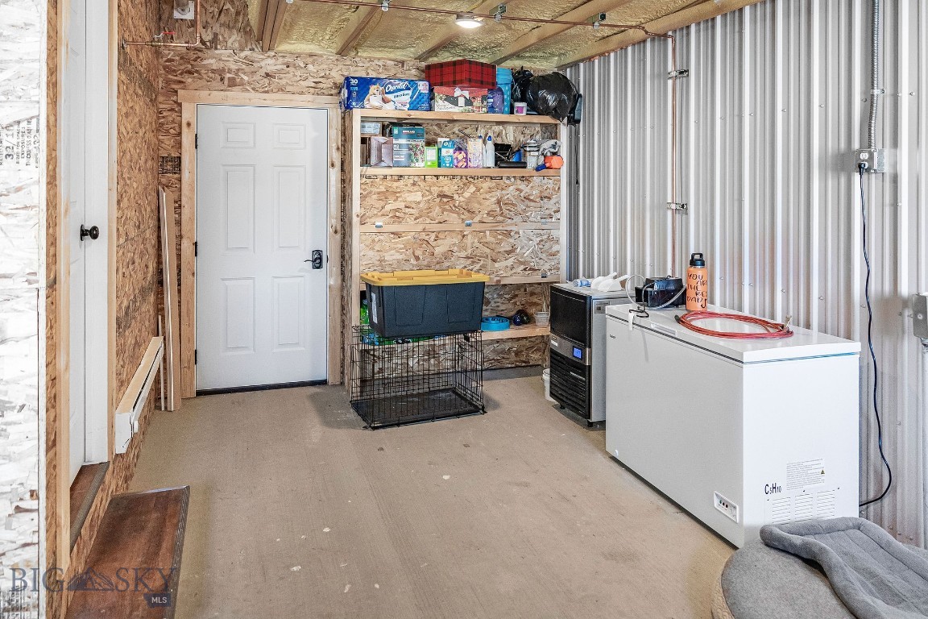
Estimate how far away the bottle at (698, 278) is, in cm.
313.0
